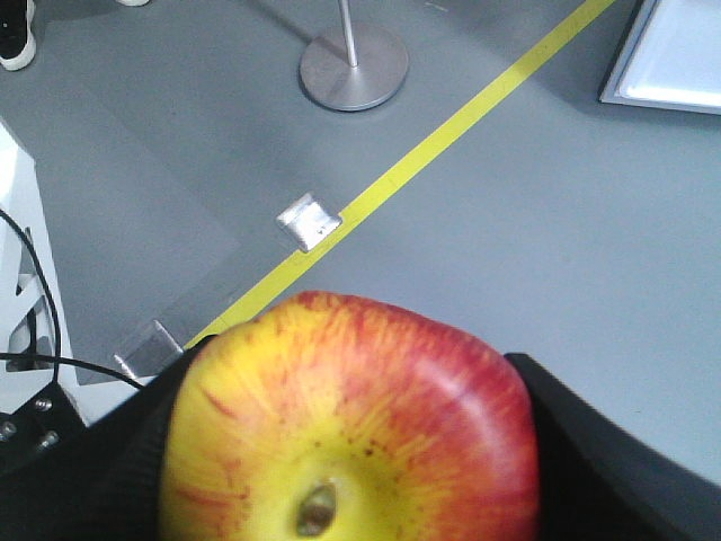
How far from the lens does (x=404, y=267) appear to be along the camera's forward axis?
3.991 feet

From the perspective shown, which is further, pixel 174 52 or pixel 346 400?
pixel 174 52

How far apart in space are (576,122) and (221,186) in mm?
868

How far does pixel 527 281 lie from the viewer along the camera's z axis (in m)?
1.180

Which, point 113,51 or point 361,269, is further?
point 113,51

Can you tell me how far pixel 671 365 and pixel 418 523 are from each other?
3.839 feet

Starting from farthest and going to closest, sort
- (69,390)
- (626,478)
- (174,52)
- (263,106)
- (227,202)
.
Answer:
(174,52) → (263,106) → (227,202) → (69,390) → (626,478)

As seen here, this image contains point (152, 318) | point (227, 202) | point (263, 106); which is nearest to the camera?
point (152, 318)

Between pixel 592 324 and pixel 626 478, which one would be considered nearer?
pixel 626 478

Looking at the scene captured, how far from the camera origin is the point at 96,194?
1.375m

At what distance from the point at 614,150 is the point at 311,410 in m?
1.369

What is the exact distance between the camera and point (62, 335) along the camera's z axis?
1.744 ft

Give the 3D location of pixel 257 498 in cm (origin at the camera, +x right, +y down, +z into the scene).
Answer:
(-1.6, 3.8, 8.6)

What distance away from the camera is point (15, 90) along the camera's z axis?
155.6cm

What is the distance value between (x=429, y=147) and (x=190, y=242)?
0.611 meters

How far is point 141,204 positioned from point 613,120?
1.150m

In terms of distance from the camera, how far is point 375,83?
1.406 m

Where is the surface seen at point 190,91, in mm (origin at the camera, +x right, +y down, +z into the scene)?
(-463, -429, 1492)

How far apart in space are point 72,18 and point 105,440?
1933mm

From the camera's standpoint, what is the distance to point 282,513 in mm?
87

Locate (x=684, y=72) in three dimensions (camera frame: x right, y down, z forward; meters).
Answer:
(0.663, -0.372, 1.161)

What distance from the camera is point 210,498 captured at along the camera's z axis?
8.6cm

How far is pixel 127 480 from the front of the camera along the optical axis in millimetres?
77
